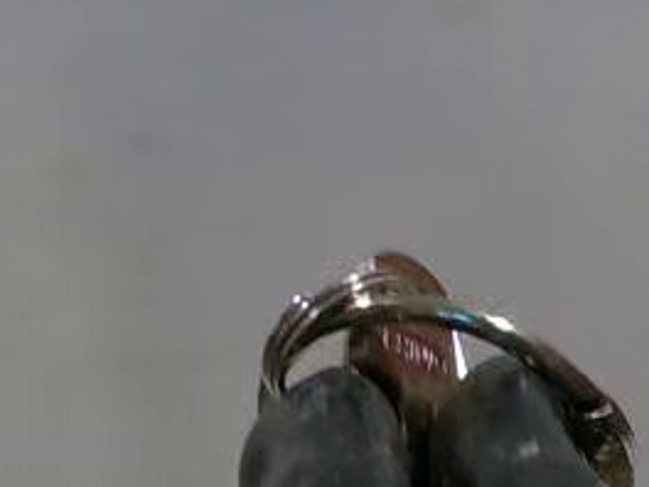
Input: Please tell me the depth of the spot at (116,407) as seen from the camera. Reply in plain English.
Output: Relative to the camera, the spot at (116,407) sits at a depth of 0.874m.
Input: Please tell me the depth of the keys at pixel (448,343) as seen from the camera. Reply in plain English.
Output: Relative to the camera, the keys at pixel (448,343) sits at a depth of 0.101m.
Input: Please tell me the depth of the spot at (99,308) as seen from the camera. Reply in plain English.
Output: Relative to the camera, the spot at (99,308) sits at a depth of 0.845m.
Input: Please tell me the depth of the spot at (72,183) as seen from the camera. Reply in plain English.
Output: Relative to the camera, the spot at (72,183) sits at a depth of 0.815m.
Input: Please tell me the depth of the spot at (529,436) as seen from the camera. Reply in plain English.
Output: Relative to the camera, the spot at (529,436) sits at a depth of 0.075m.
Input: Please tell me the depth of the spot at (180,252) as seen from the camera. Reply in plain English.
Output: Relative to the camera, the spot at (180,252) sits at a depth of 0.816m.
